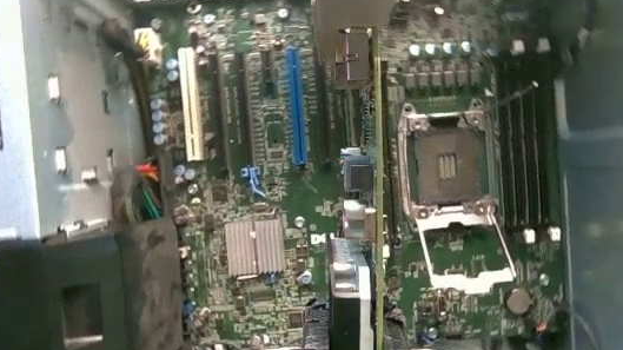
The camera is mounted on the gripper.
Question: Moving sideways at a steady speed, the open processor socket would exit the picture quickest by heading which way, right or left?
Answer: right

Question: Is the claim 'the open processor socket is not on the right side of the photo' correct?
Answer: no

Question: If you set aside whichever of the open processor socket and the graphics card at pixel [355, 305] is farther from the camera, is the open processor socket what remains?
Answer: no

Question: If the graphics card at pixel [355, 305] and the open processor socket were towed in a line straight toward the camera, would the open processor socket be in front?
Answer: no

